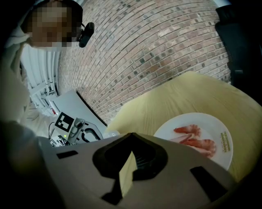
Query: What is the depth value of the surface at [159, 80]?
Result: approximately 57.3cm
Query: Is it the case that the surface at [134, 55] is closer to the camera than the surface at [83, 89]? (Y/N)
Result: Y
Query: Is the surface at [149, 95] farther from the camera than the surface at [123, 81]? (Y/N)
Result: N
Query: Compared with the surface at [160, 113], is the surface at [107, 113] closer to the camera? (Y/N)
Result: N
Query: Based on this photo, what's the distance between the surface at [159, 80] and the surface at [83, 89]?
Result: approximately 128.4cm
